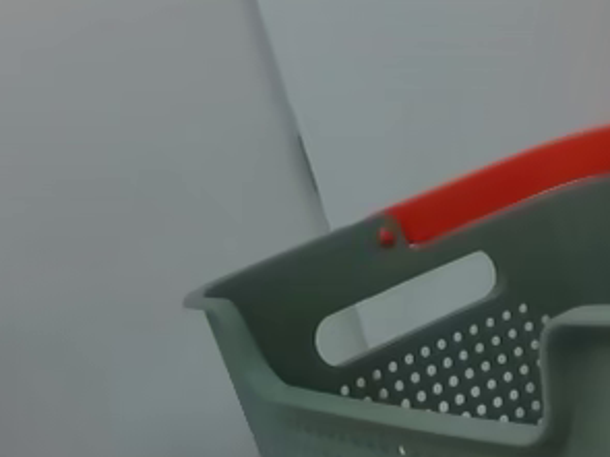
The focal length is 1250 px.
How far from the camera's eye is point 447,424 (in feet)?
1.275

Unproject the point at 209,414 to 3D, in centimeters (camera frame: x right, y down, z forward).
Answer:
(-7.0, 13.7, 91.4)

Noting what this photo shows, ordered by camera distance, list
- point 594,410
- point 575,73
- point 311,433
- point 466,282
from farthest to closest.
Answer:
point 466,282 > point 575,73 > point 311,433 > point 594,410

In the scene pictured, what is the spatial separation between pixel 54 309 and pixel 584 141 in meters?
0.393

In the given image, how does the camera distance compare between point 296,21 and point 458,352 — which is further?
point 296,21

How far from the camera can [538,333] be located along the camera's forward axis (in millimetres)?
665

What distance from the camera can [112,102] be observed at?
89.3 cm

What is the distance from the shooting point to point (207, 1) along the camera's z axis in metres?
0.926

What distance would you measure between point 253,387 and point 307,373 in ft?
0.338

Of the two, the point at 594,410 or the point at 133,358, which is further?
the point at 133,358

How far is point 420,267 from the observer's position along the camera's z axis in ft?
2.104

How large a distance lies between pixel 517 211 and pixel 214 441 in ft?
1.154

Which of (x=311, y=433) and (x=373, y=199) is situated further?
(x=373, y=199)

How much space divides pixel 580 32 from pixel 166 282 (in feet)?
1.183

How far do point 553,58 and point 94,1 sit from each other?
344 mm

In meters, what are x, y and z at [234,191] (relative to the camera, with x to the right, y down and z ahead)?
(-0.052, -0.028, 0.930)

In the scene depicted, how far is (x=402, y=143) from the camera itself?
84.8 cm

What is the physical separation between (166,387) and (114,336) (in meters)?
0.054

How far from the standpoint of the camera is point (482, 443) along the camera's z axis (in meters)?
0.371

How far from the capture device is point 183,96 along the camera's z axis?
915 millimetres

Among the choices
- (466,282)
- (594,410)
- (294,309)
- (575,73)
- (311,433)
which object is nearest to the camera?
(594,410)

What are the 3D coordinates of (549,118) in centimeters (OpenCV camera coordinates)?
(13.8, -6.1, 72.3)

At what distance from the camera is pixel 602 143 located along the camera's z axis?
2.152 ft
